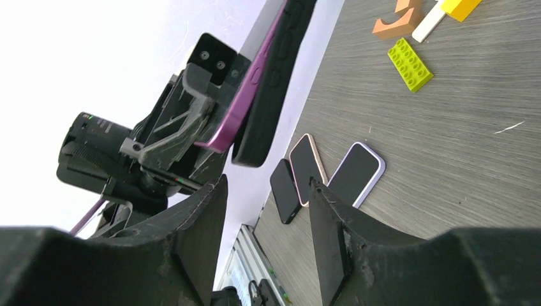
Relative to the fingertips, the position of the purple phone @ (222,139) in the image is higher.
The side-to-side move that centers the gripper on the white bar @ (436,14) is 22.7 cm to the right.
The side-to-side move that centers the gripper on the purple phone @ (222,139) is 1.7 cm to the left.
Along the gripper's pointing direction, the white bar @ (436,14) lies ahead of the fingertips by 30.3 cm.
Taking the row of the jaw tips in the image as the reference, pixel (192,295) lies below it.
